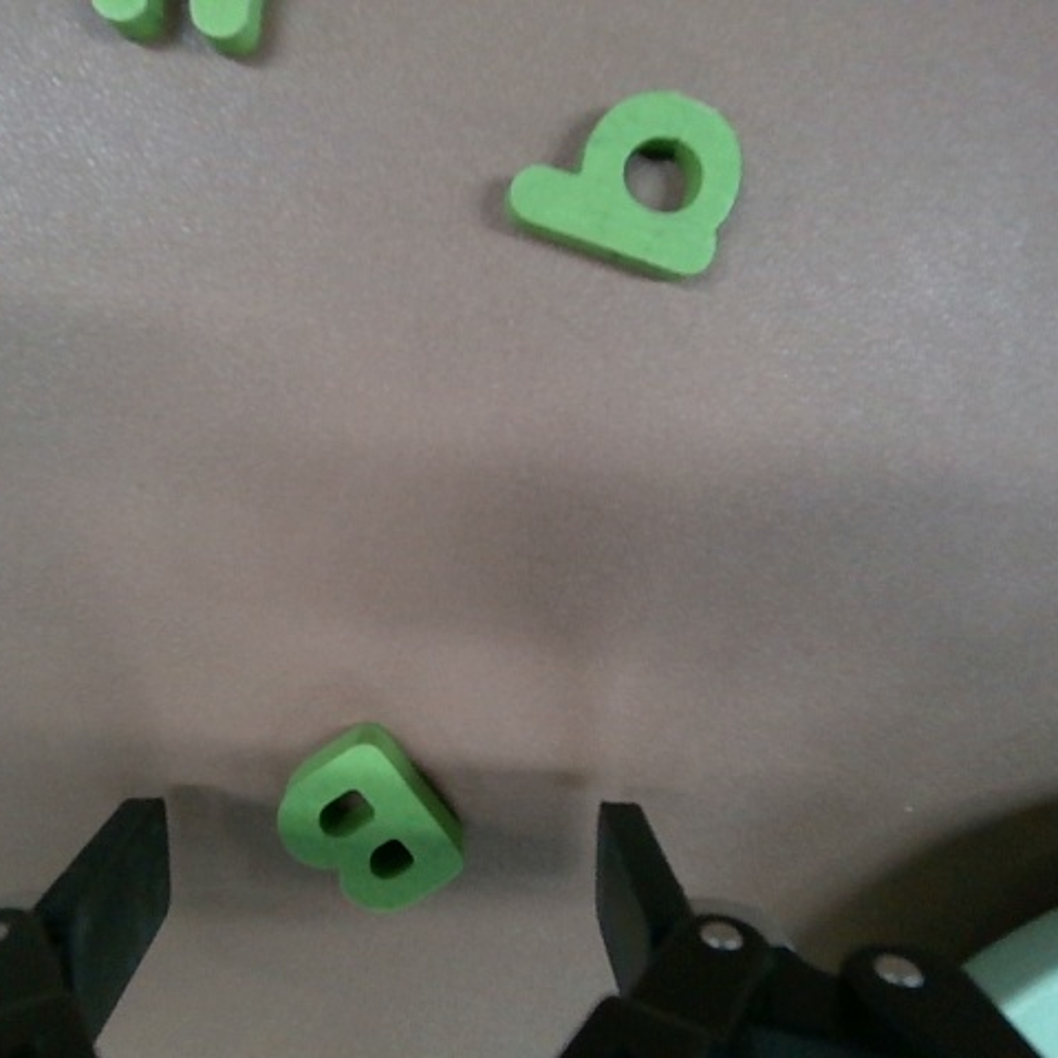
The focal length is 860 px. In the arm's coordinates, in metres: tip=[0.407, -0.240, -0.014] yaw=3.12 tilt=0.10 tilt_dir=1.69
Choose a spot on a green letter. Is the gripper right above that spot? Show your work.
Green letter: at (366, 821)
Going straight down, the gripper lands at: (381, 861)
Gap right in the picture ~ -0.002 m
Gap up in the picture ~ 0.014 m
Picture right, in the arm's axes = (cos(yaw), sin(yaw)) = (cos(3.12), sin(3.12)) = (-1.000, 0.022)
Picture up, in the arm's axes = (-sin(yaw), cos(yaw)) = (-0.022, -1.000)
Move = gap right * picture right + gap up * picture up = -0.002 * (-1.000, 0.022) + 0.014 * (-0.022, -1.000) = (0.002, -0.014) m
New position = tip + move = (0.407, -0.240) + (0.002, -0.014) = (0.409, -0.254) m
Length of the move = sqrt(0.002**2 + (-0.014)**2) = 0.014 m
Lined up (within 0.02 m)? 0.014 < 0.02, so yes
